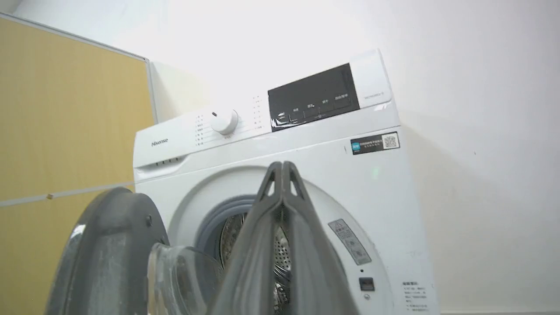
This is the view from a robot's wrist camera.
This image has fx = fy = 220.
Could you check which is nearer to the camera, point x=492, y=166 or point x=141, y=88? Point x=492, y=166
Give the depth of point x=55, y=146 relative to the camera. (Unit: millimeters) ~735 mm
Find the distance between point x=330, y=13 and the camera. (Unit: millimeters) ~740 mm
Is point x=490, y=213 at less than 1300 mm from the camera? Yes
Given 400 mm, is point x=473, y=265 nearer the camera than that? No
